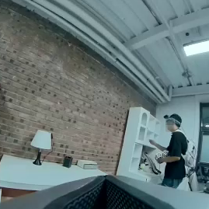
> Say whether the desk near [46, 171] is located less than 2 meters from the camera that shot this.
yes
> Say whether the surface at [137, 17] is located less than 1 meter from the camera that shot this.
no
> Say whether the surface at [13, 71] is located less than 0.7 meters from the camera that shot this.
no
